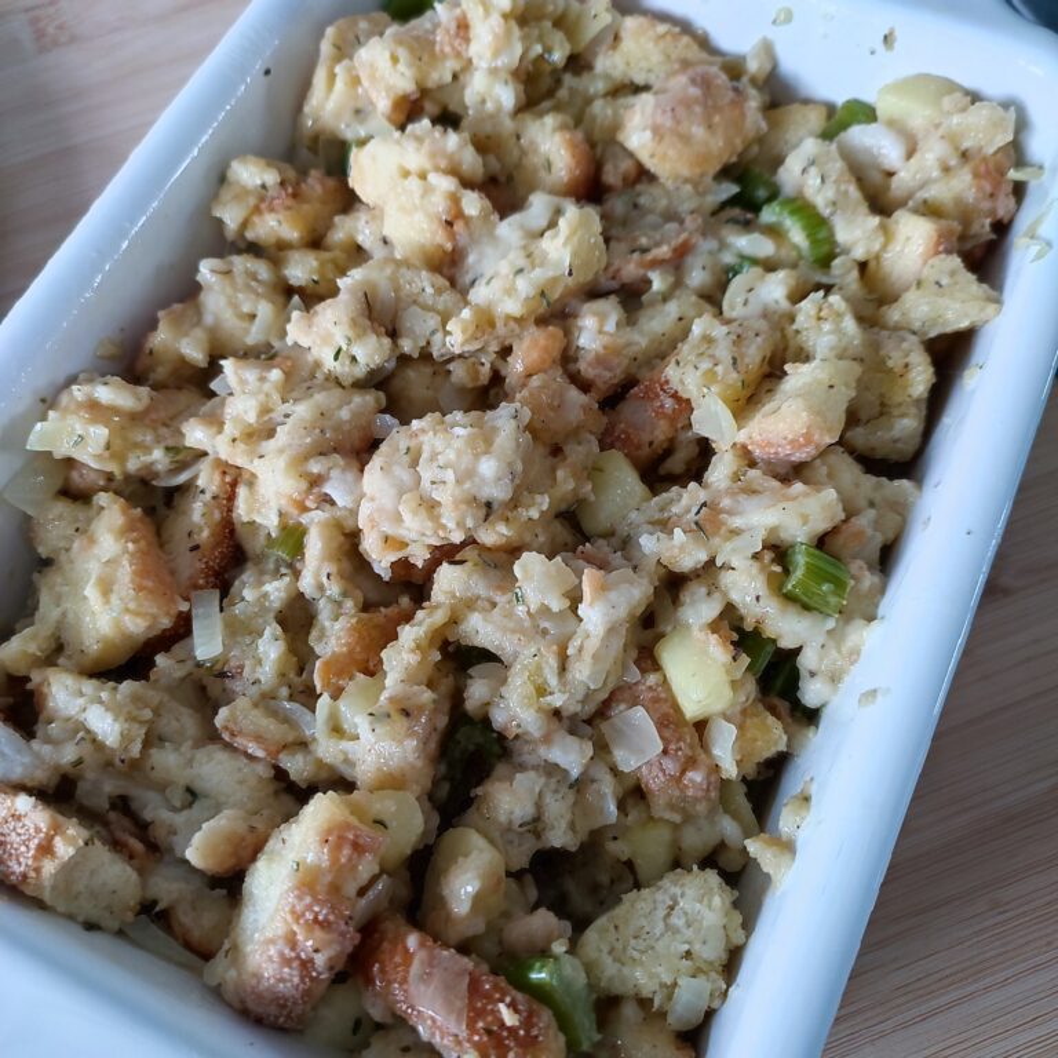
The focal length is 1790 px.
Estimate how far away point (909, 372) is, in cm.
42.4
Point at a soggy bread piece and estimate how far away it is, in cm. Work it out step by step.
Location: (460, 1003)
Edges: (361, 945), (562, 1055)
Span in pixels = √((562 − 361)² + (1055 − 945)²) = 229 px
Physical span ≈ 4.7 cm
Depth = focal length × physical span ÷ span in pixels = 1790 × 4.7 ÷ 229 = 36.7 cm
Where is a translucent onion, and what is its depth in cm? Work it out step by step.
Location: (440, 985)
Edges: (427, 947), (456, 1032)
Span in pixels = √((456 − 427)² + (1032 − 947)²) = 90 px
Physical span ≈ 1.9 cm
Depth = focal length × physical span ÷ span in pixels = 1790 × 1.9 ÷ 90 = 37.8 cm
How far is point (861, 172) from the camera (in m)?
0.461
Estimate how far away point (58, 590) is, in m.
0.422
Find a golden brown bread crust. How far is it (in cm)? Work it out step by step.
Location: (298, 915)
Edges: (254, 1017), (342, 802)
Span in pixels = √((342 − 254)² + (1017 − 802)²) = 232 px
Physical span ≈ 4.8 cm
Depth = focal length × physical span ÷ span in pixels = 1790 × 4.8 ÷ 232 = 37.0 cm
